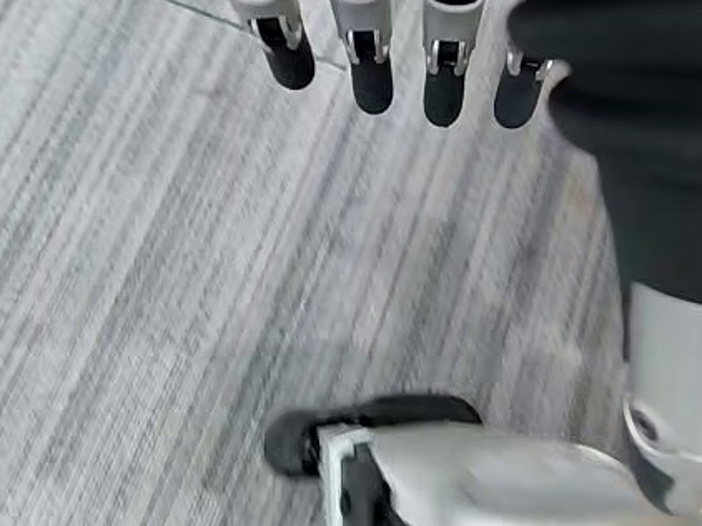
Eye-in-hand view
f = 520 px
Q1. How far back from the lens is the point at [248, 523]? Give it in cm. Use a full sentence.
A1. The camera sees the point at [248, 523] at a depth of 43.2 centimetres.

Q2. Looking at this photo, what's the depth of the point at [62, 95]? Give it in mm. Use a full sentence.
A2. Seen from the camera, the point at [62, 95] lies at a depth of 489 millimetres.

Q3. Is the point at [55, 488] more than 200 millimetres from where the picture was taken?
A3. Yep.

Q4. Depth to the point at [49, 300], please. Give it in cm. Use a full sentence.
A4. From the lens, the point at [49, 300] is about 46.1 centimetres away.

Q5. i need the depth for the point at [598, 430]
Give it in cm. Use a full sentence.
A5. The depth of the point at [598, 430] is 44.3 centimetres.

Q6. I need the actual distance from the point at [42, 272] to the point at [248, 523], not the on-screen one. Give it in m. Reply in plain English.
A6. Straight-line distance, the point at [42, 272] to the point at [248, 523]: 0.267 metres.

